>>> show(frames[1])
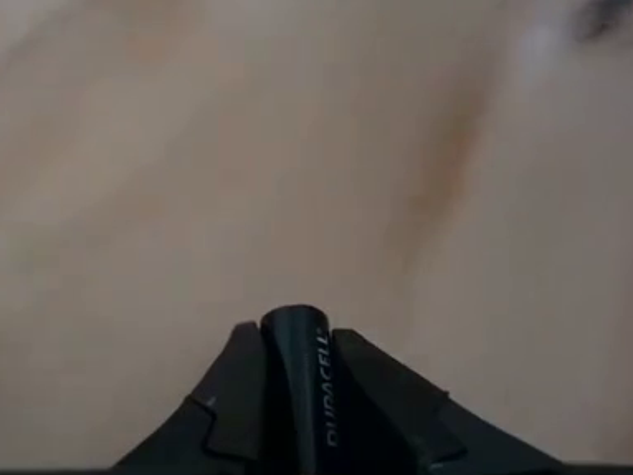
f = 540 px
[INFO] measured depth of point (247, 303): 11 centimetres
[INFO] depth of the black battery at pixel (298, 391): 9 centimetres
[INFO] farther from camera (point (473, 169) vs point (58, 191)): Point (473, 169)
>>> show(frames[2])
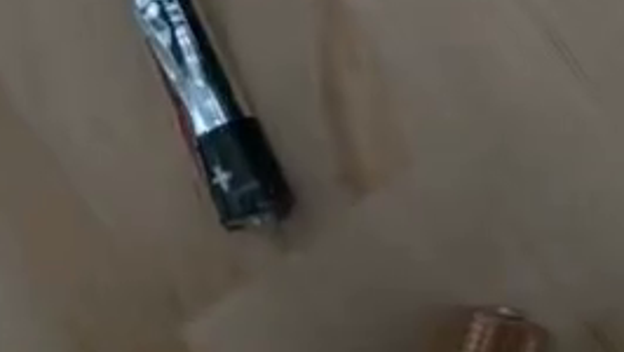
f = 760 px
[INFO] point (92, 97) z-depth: 10 centimetres
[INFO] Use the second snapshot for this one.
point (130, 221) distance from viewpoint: 10 centimetres
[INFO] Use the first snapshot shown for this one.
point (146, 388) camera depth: 10 centimetres
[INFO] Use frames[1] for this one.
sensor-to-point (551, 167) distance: 15 centimetres
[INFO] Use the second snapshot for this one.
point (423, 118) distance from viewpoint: 10 centimetres
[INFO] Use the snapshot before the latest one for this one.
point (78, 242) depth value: 12 centimetres
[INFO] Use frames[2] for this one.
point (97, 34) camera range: 10 centimetres
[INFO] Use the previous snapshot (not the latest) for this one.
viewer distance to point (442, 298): 12 centimetres
